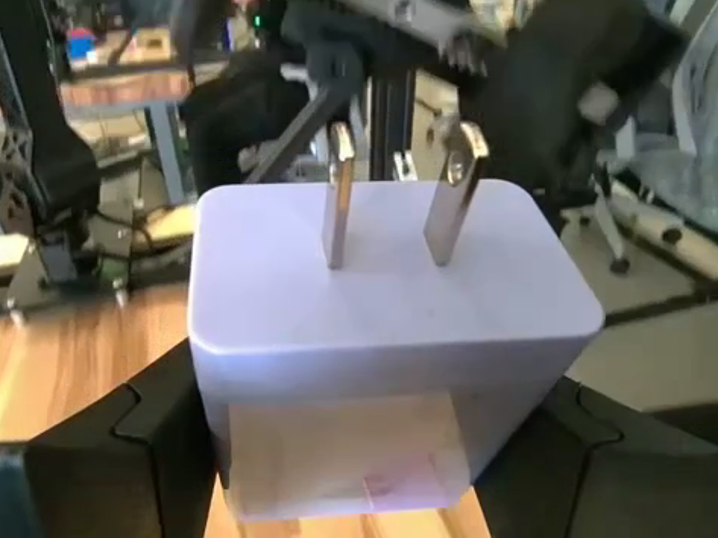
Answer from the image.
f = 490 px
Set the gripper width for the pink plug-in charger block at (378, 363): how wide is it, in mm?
44 mm

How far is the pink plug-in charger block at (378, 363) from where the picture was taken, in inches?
2.1 in

